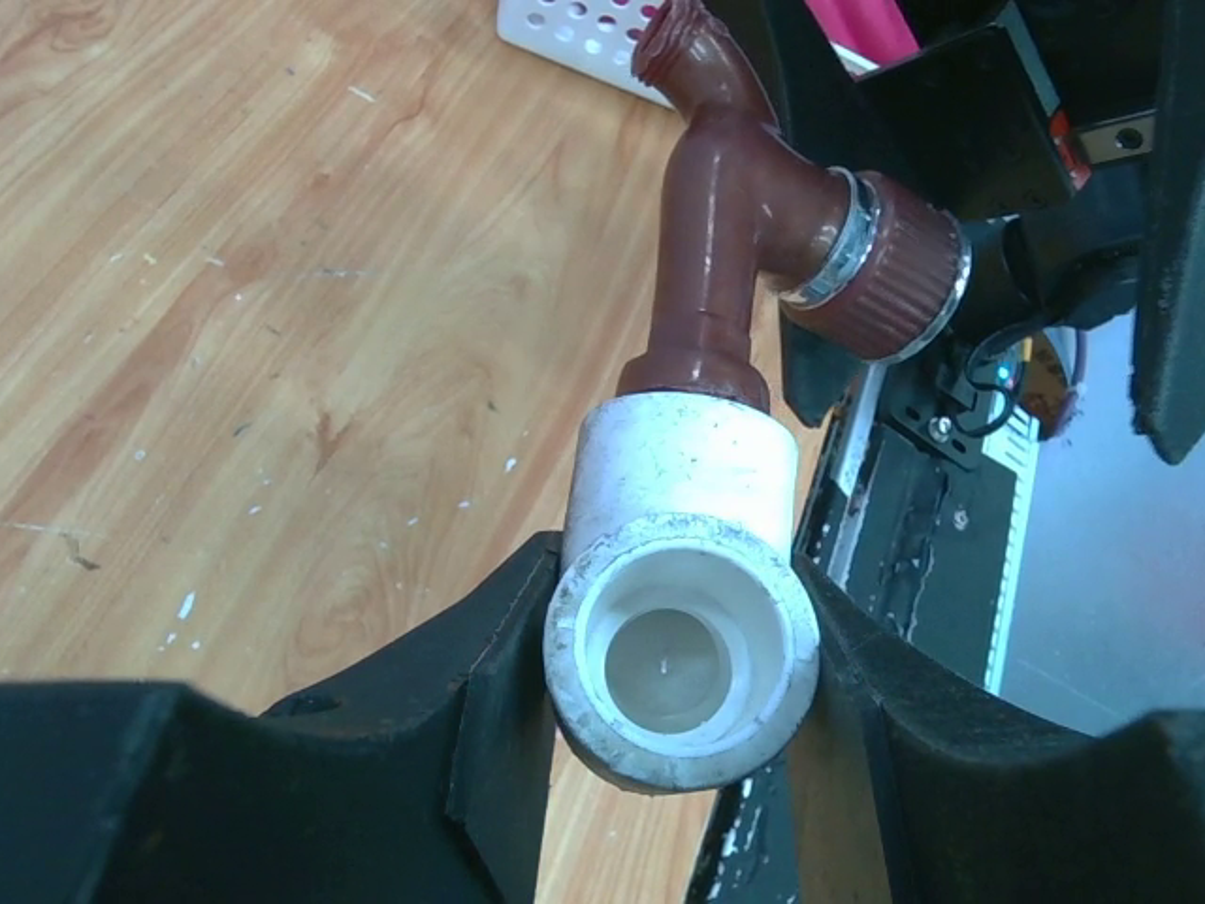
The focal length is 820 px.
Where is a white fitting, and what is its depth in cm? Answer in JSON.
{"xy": [682, 622], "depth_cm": 10.4}
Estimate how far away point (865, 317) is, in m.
0.17
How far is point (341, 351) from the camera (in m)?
0.32
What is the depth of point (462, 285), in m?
0.35
